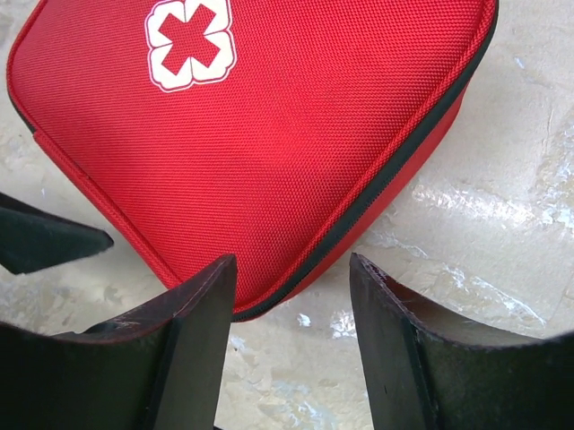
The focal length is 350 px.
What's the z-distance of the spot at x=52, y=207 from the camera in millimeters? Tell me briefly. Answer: Roughly 348 mm.
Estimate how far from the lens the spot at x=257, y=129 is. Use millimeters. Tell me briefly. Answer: Close to 177 mm.
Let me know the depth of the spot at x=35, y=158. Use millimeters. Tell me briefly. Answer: 358 mm, roughly.
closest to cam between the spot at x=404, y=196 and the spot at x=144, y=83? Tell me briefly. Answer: The spot at x=144, y=83.
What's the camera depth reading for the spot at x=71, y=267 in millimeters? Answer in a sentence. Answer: It's 336 mm away.
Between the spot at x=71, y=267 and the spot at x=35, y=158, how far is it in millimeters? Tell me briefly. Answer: Estimated: 123 mm.
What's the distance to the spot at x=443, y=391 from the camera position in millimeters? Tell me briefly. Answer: Somewhere near 58 mm.
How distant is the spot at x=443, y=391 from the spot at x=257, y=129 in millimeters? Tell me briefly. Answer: Roughly 147 mm in a straight line.
